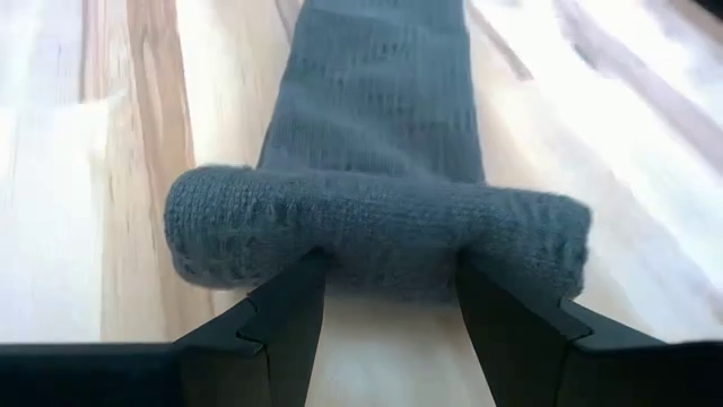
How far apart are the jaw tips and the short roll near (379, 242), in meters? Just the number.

0.01

